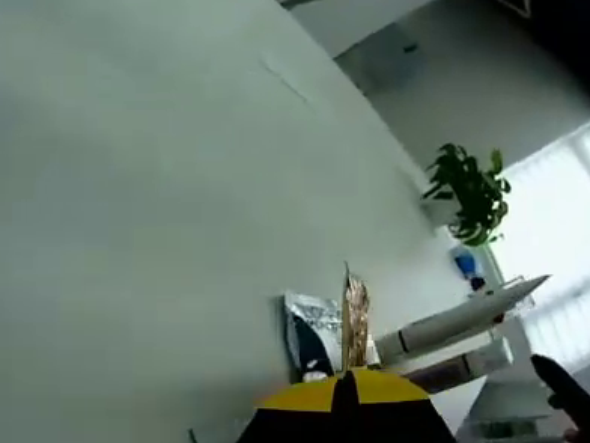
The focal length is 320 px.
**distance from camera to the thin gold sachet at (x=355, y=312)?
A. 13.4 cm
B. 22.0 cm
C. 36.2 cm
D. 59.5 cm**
A

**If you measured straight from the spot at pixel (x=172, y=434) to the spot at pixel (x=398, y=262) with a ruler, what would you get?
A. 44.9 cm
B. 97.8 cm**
A

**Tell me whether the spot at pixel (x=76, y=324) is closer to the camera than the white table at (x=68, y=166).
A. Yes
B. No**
A

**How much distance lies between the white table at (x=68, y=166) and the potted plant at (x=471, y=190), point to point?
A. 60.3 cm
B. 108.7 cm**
B

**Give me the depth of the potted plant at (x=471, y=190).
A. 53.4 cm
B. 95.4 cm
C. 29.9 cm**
B

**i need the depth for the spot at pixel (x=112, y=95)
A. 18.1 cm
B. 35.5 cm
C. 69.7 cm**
A

